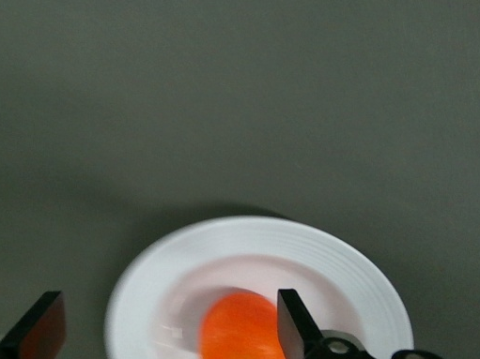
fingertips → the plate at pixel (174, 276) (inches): 4.0
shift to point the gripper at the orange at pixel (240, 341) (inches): right by 1.6, down by 2.4
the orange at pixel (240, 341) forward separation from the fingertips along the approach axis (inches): 3.3
